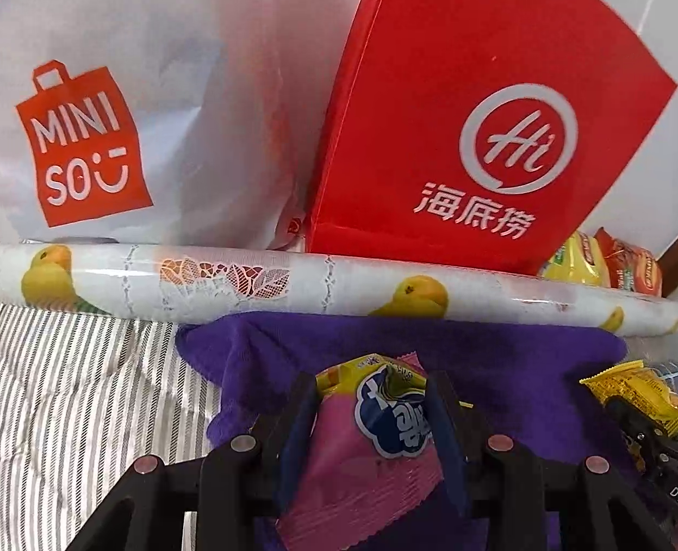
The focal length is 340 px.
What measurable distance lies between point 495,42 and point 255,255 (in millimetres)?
180

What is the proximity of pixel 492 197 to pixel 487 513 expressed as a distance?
205 millimetres

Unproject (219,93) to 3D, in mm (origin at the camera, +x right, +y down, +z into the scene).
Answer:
(-58, -87, 136)

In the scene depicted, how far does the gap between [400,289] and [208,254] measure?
0.12 meters

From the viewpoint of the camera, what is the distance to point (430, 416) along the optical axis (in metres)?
0.10

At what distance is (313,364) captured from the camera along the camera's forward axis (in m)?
0.20

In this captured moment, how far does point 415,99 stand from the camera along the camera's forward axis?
162mm

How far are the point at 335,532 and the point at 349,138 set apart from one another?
188 mm

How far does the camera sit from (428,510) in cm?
15.8

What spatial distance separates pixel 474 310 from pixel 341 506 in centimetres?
17.0

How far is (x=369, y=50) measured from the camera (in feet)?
0.46

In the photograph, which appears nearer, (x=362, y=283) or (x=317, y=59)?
(x=362, y=283)

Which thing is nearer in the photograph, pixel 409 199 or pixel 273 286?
pixel 273 286

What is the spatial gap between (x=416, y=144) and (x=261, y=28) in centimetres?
11.5

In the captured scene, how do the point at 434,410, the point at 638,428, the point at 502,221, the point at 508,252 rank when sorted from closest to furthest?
1. the point at 434,410
2. the point at 638,428
3. the point at 502,221
4. the point at 508,252

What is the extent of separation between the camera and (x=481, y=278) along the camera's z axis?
22.1cm

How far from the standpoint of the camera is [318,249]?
9.88 inches

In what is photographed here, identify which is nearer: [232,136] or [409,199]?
[232,136]

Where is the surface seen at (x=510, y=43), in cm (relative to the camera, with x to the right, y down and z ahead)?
(8.6, -12.5, 12.8)

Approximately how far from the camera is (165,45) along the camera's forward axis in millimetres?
104

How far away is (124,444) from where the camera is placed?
15.1cm

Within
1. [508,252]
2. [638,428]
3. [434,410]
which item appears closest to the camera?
[434,410]

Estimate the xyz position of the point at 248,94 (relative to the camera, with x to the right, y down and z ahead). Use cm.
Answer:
(-4.9, -9.5, 15.4)
